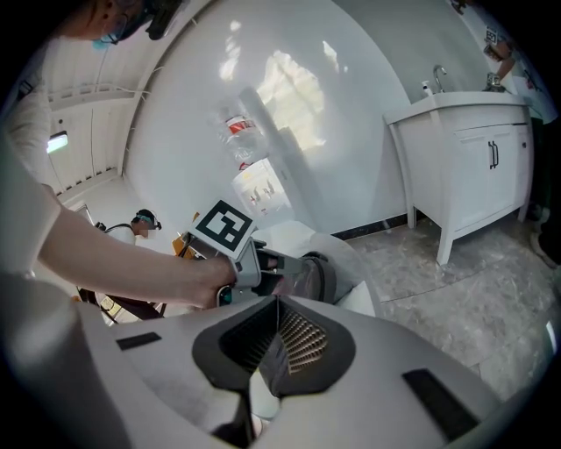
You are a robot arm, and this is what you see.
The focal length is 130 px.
More than 200 cm between the camera and the point at [376, 160]?
A: Yes
B: No

B

Is the separation between the point at [304, 253] and the camera under 20 cm?
A: No
B: Yes

A

In the actual world, the point at [166, 250] is how far from the point at [394, 291]?
A: 205 cm
B: 1216 cm
C: 372 cm
D: 672 cm

C

I need the actual distance from the point at [311, 132] to the point at [376, 160], not the on-screen one.
A: 32 cm
B: 46 cm
C: 68 cm
D: 101 cm

B

Who's closer to the camera, the point at [394, 291] or the point at [394, 270]?
A: the point at [394, 270]
B: the point at [394, 291]

B

